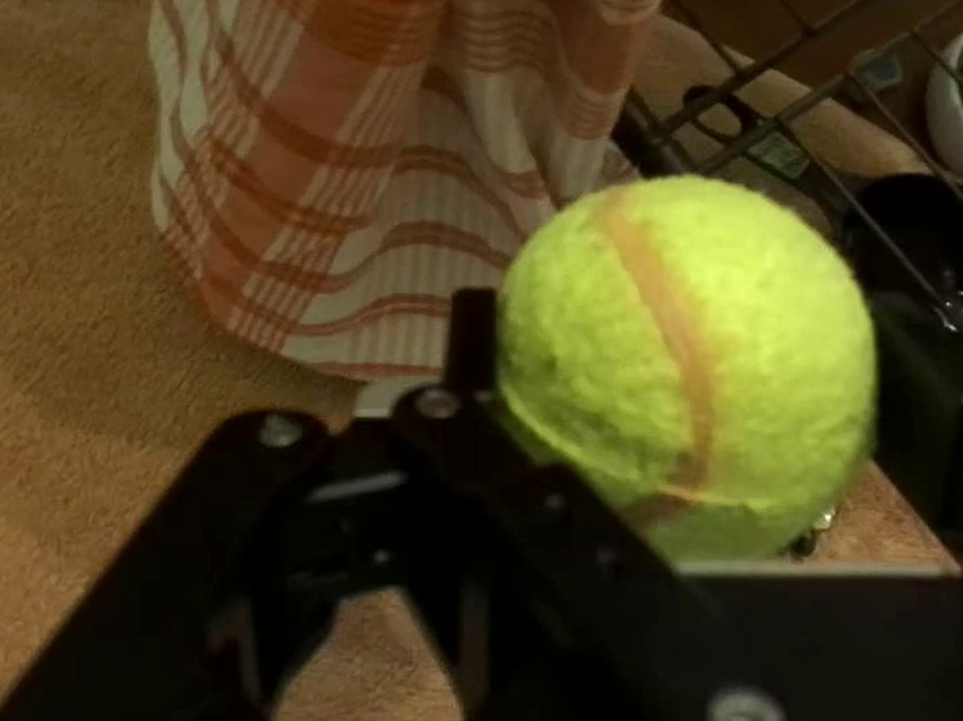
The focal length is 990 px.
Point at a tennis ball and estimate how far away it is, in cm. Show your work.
Pixel: (703, 342)
Opposite edges: (533, 235), (850, 479)
Size in the image = √((850 - 533)² + (479 - 235)²) = 400 px
Real size ≈ 6.0 cm
Distance from the camera = focal length × real size / size in the image = 990 × 6.0 / 400 = 14.8 cm
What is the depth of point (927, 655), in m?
0.085
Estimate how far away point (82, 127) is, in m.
0.410
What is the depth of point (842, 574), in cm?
9.6
